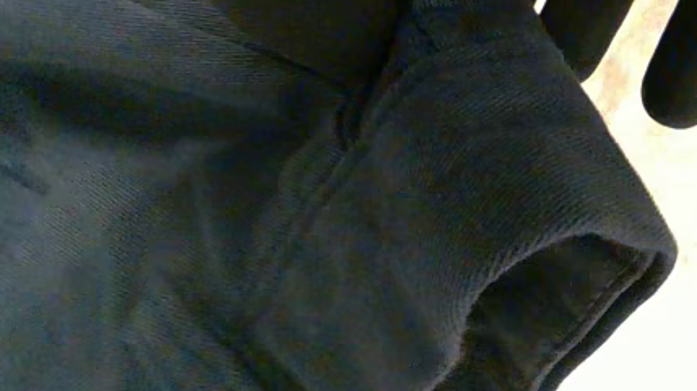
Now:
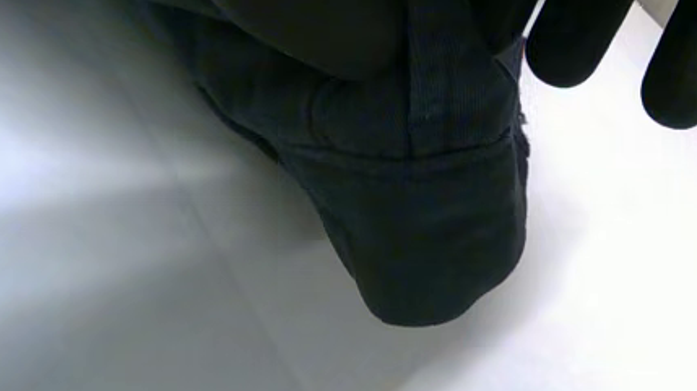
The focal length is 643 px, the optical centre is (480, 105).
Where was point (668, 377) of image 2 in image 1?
out of view
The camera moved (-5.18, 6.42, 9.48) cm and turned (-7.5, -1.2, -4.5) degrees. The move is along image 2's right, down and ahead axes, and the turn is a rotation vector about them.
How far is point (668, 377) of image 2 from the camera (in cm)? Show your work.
Same point in image 1: out of view, so can't triangulate
Depth ≈ 28.2 cm
